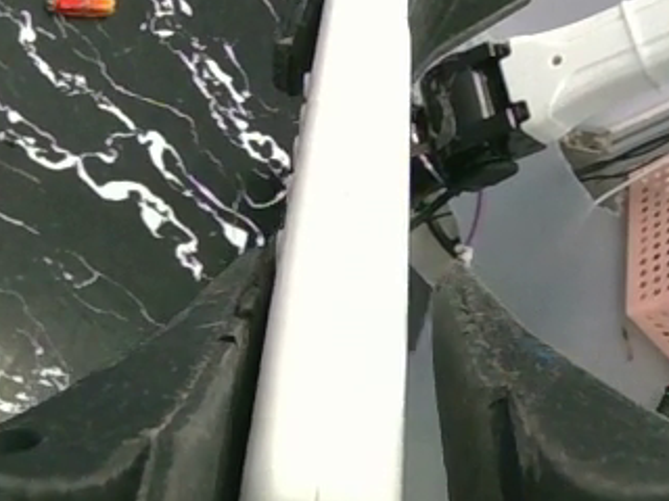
Q1. The point at (x=471, y=309) is how far from the camera?
A1. The point at (x=471, y=309) sits about 4.7 in away.

Q2. Where along the depth axis is the point at (x=99, y=195), counting from the camera?
A2. The point at (x=99, y=195) sits about 20.4 in away.

Q3. Camera distance of the point at (x=105, y=191)?
A3. That's 20.6 in.

Q4. How far back from the lens is the point at (x=513, y=418)?
A4. Around 3.4 in.

Q5. Find the depth of the point at (x=24, y=49).
A5. 20.2 in, roughly.

Q6. From the point at (x=258, y=230), how far is the point at (x=105, y=191)?
A6. Close to 4.4 in.

Q7. How far is the point at (x=258, y=230) from me, looking through this camera?
A7. About 23.5 in.

